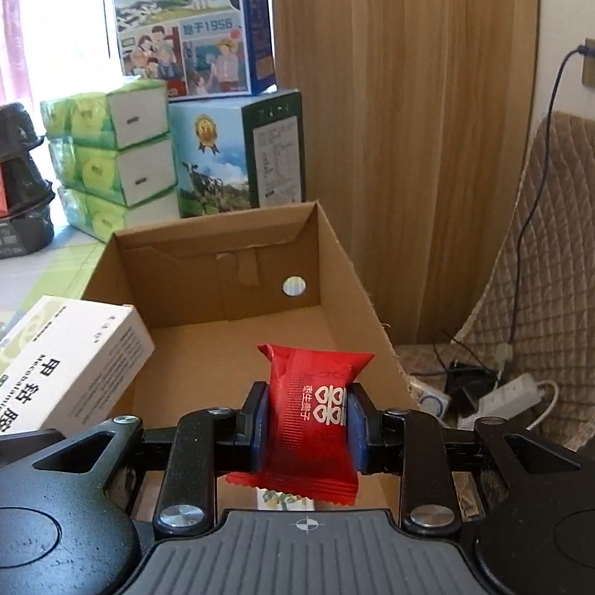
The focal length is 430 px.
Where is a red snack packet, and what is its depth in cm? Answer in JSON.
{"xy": [306, 460], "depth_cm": 12.6}
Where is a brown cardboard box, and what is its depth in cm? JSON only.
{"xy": [201, 280], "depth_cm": 43.7}
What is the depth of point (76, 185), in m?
0.609
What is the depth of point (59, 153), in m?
0.603
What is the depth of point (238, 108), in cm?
49.8
